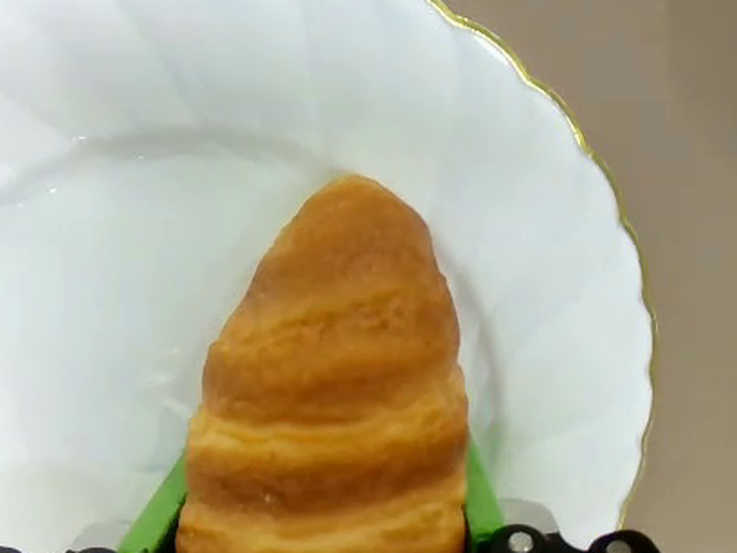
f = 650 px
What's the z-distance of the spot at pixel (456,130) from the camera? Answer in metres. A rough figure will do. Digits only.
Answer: 0.13
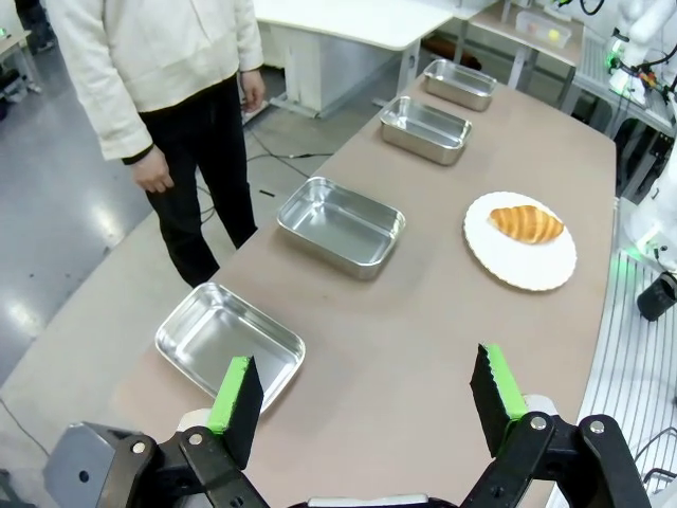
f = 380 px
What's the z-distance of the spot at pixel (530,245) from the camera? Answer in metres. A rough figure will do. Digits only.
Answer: 0.64
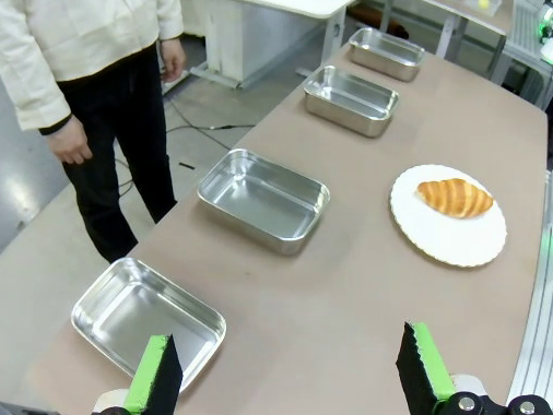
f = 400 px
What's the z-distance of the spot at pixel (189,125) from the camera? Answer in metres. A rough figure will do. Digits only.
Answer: 2.14
